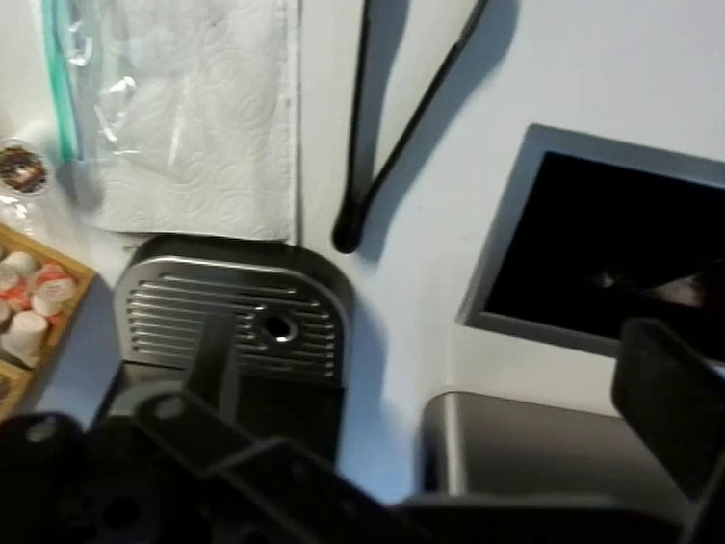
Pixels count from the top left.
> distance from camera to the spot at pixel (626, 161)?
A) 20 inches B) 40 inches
A) 20 inches
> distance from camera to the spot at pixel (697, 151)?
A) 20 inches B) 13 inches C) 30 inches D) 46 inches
A) 20 inches
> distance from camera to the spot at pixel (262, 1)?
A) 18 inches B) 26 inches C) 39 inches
A) 18 inches
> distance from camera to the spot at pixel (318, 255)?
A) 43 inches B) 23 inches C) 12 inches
B) 23 inches
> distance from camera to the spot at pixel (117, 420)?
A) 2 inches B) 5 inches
B) 5 inches
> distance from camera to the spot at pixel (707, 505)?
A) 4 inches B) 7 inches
A) 4 inches
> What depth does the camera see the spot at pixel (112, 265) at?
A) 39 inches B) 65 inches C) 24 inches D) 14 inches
C) 24 inches
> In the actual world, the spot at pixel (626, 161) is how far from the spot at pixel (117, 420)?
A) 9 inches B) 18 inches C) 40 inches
B) 18 inches
